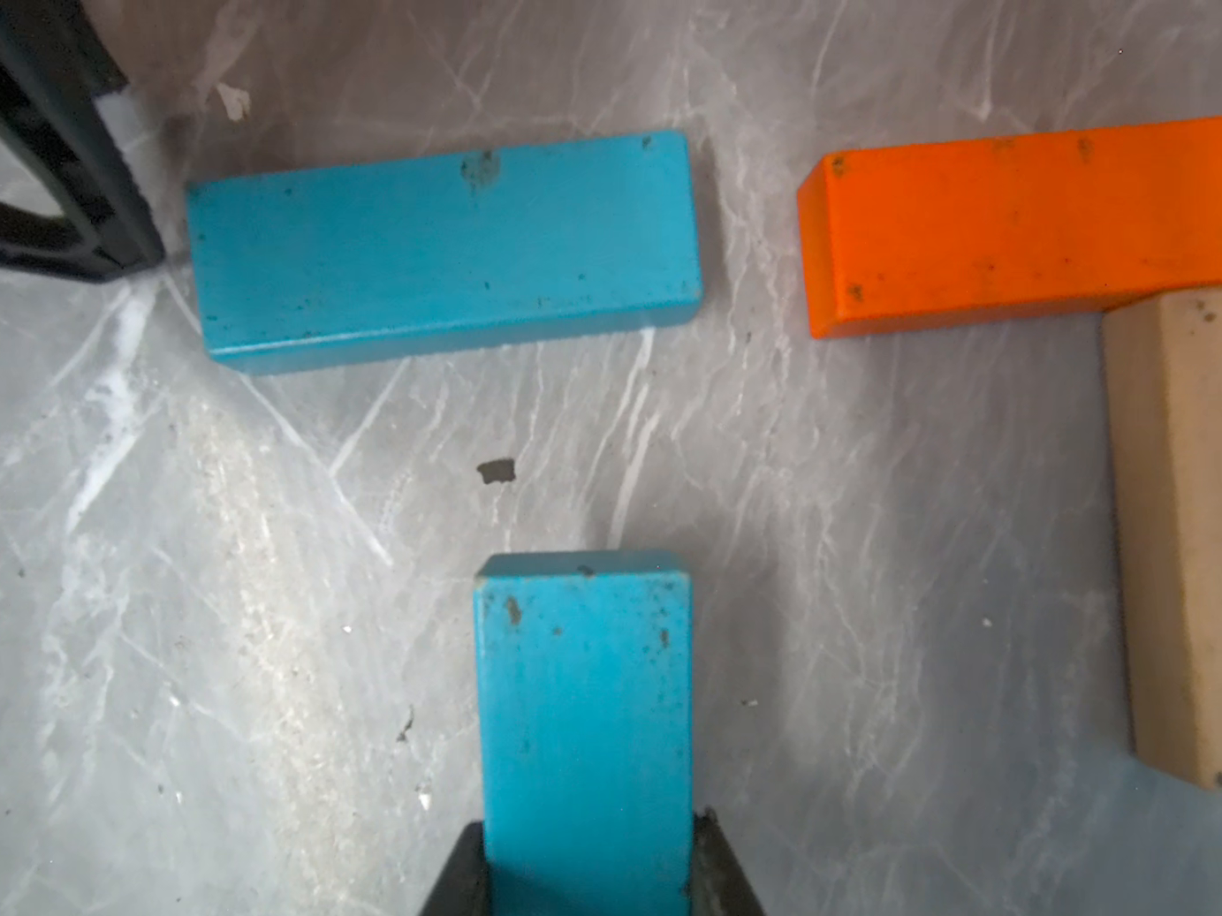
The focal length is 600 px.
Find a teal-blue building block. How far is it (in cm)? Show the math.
Pixel: (535, 243)
Endpoints: (195, 281), (696, 226)
Size in pixels = sqrt((696 - 195)**2 + (281 - 226)**2) = 504 px
Real size ~ 8.9 cm
Distance from the camera = focal length * real size / size in pixels = 600 * 8.9 / 504 = 10.6 cm
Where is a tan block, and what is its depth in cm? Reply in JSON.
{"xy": [1206, 353], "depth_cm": 11.1}
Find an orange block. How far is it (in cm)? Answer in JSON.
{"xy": [1076, 221], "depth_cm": 11.0}
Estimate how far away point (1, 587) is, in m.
0.118
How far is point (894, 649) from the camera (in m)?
0.125
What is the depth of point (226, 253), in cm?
10.4
